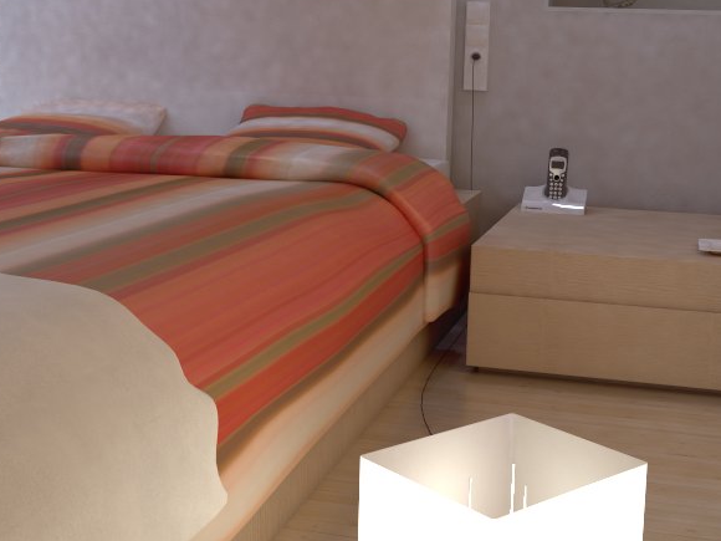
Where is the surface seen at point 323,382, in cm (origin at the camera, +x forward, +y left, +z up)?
(183, 6, -18)

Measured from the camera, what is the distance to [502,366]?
276 centimetres

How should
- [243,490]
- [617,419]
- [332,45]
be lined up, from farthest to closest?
[332,45], [617,419], [243,490]

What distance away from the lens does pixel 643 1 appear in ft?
12.1

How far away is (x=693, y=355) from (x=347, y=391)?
40.6 inches

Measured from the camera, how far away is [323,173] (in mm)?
2625

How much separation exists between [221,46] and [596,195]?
53.0 inches

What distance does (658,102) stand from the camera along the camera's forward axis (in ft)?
11.3

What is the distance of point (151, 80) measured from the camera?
381 cm

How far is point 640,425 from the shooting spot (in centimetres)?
243

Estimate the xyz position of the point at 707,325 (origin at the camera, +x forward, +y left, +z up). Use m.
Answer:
(2.60, -0.83, -0.13)

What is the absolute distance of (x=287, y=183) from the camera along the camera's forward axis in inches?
103

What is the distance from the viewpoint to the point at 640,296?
264 cm

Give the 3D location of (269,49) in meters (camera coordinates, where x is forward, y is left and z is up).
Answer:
(3.66, 0.30, 0.74)

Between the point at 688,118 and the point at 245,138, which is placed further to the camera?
the point at 688,118

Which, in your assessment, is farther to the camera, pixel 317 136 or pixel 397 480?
pixel 317 136

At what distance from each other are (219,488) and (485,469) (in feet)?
1.13

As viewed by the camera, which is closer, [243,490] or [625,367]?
[243,490]

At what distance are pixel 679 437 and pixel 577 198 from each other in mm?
1123

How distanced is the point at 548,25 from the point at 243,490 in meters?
2.39

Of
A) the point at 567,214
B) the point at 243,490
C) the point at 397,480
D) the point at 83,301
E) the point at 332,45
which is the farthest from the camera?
the point at 332,45

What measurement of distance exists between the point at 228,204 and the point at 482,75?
1.62 m

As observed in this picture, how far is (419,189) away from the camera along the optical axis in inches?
105
